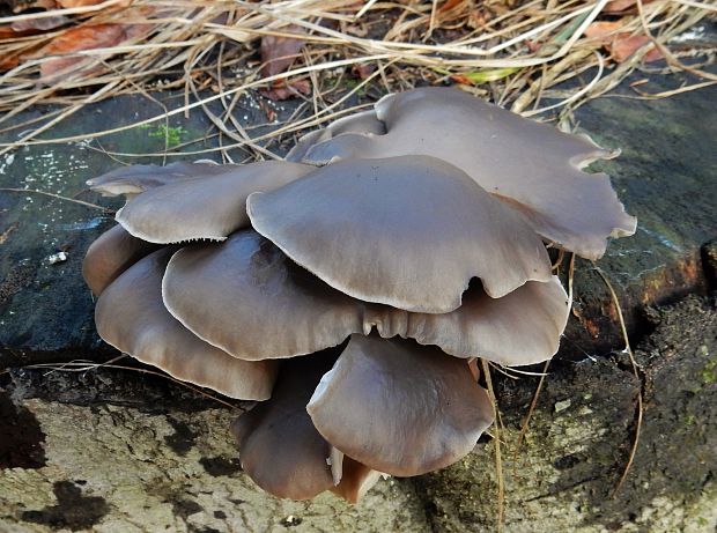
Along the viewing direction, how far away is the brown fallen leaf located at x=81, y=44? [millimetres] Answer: Approximately 475 millimetres.
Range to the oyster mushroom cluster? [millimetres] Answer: Approximately 284 millimetres.
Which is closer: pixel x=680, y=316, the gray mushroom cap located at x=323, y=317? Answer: Going with the gray mushroom cap located at x=323, y=317.
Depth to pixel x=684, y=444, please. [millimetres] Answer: Maybe 371 millimetres.
